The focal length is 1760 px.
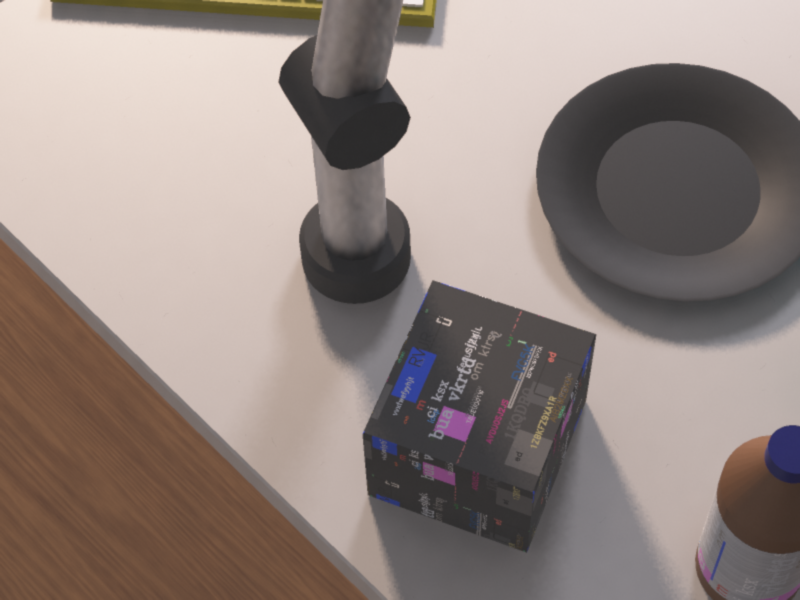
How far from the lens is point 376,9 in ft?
3.27

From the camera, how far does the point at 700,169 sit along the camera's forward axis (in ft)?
4.19

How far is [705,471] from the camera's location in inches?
45.66

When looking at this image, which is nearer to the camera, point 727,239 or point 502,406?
point 502,406

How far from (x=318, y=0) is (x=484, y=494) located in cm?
45.8

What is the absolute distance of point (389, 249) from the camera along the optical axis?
1.21m

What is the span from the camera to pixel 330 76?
1.04 metres

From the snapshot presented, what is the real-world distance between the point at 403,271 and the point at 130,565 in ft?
3.16

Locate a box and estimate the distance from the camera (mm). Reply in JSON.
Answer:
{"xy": [478, 414], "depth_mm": 1081}

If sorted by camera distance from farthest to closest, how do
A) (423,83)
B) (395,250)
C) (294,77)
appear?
(423,83), (395,250), (294,77)

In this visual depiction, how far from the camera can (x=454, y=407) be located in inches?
42.66

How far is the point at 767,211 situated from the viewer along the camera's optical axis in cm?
125.5

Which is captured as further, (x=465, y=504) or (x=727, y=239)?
(x=727, y=239)

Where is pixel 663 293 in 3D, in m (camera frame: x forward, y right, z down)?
(1.211, 0.182, -0.004)

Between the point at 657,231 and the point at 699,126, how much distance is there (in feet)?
0.33

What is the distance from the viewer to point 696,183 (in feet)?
4.17

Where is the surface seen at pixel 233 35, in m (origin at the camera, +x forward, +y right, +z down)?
(1.355, -0.128, -0.204)

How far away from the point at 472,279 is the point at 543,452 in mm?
206
